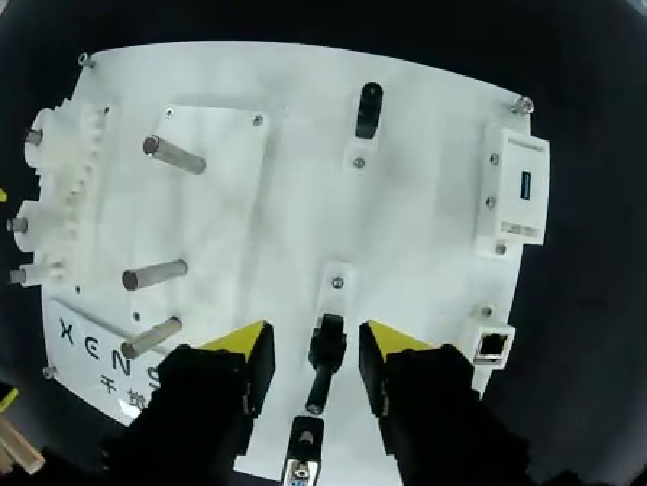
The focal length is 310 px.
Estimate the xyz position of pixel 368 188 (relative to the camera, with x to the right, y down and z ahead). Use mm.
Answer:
(20, -24, 136)

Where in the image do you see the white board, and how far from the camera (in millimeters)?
(275, 167), 138 millimeters

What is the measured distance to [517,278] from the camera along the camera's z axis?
13.8 centimetres

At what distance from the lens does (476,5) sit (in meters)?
0.131

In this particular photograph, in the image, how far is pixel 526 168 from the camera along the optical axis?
11.0 cm

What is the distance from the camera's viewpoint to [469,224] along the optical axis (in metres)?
0.133

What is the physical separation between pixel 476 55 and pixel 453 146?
0.211 ft

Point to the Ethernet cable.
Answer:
[320,376]

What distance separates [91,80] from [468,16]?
0.249m

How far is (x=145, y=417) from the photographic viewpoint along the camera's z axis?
0.061 meters

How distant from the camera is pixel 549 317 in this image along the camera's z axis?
0.452 ft

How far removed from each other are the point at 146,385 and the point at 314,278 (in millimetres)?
124

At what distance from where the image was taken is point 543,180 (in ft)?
0.360

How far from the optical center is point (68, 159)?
126 mm

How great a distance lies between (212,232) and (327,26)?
0.415ft

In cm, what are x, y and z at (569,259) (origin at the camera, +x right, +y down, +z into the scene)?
(14.2, 1.3, 13.5)
